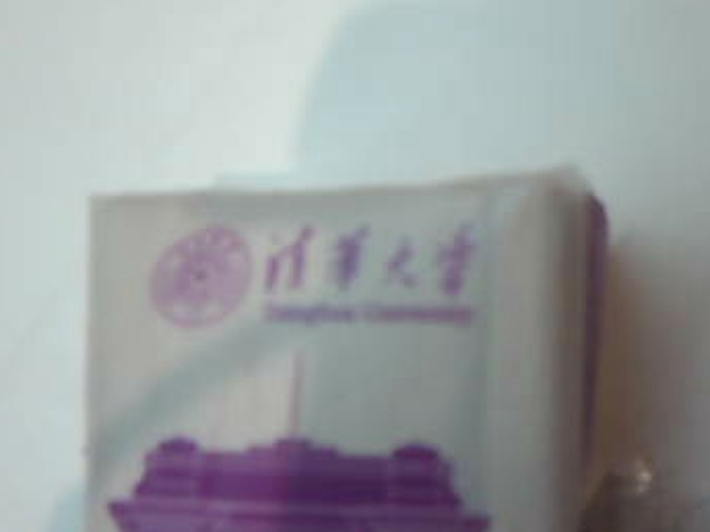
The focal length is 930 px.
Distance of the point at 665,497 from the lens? 11.0 centimeters, roughly.
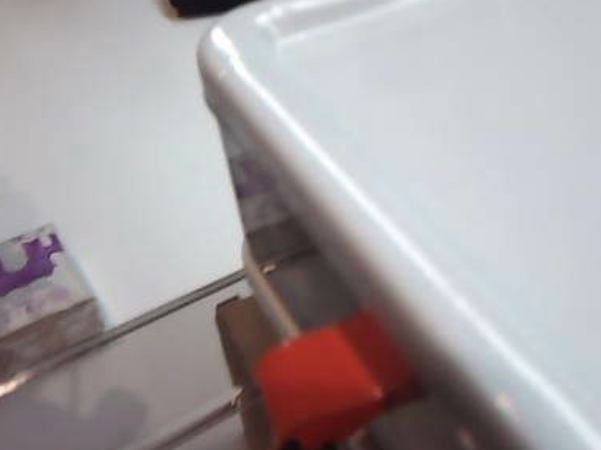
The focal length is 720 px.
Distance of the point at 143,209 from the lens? 48.6 centimeters, roughly.
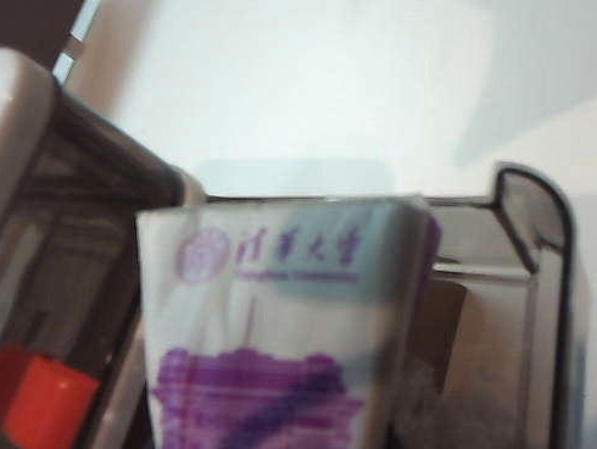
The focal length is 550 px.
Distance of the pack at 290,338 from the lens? 7.3 centimeters, roughly.
